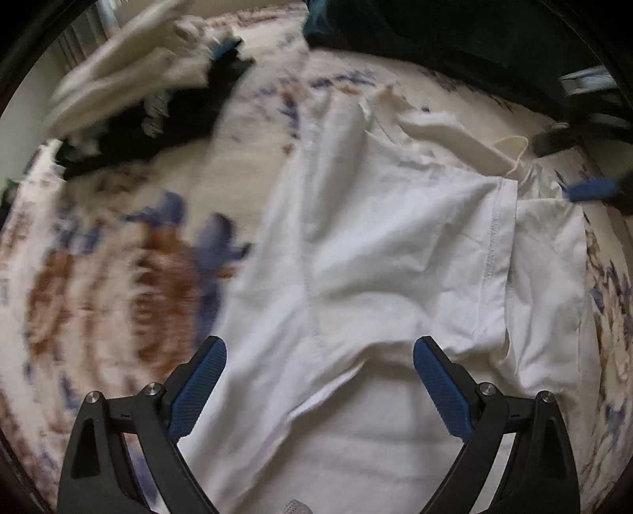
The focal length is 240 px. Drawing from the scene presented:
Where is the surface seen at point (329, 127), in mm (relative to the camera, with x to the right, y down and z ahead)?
(11, -119, 181)

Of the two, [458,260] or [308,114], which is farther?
[308,114]

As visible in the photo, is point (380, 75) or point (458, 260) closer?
point (458, 260)

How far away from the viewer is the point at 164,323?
15.8 centimetres

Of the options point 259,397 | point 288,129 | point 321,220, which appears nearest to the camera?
point 259,397

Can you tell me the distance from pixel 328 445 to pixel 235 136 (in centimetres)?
29.7

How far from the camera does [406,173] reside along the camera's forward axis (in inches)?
7.26

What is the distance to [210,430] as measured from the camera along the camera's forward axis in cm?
11.5

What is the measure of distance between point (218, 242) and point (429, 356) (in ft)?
0.548

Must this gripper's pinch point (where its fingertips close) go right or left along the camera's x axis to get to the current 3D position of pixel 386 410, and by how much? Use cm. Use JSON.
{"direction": "right", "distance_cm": 4.3}

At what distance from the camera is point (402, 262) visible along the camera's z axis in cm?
15.1

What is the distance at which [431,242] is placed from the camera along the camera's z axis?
150 mm

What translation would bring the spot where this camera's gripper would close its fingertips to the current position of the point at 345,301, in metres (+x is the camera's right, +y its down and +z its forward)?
(0.018, -0.014, 0.017)

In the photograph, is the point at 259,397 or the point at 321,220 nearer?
the point at 259,397

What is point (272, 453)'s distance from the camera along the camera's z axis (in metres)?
0.104

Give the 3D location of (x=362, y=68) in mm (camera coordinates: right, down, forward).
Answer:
(71, -309, 277)

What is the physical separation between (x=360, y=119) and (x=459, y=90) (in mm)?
278

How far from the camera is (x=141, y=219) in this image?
19.5cm

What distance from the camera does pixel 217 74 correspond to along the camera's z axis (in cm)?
23.0

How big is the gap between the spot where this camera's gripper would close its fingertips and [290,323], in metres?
0.020

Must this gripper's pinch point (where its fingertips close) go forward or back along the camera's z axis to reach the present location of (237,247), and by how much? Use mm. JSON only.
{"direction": "forward", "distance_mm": 50}

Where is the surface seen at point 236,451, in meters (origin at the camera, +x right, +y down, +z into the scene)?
(-0.049, 0.113, 0.111)

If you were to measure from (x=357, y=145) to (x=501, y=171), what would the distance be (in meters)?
0.179

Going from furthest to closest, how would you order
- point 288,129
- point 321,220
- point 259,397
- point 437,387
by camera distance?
point 288,129
point 321,220
point 259,397
point 437,387

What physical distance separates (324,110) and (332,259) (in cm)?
13.8

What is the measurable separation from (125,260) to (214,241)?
0.327ft

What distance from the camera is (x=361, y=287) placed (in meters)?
0.150
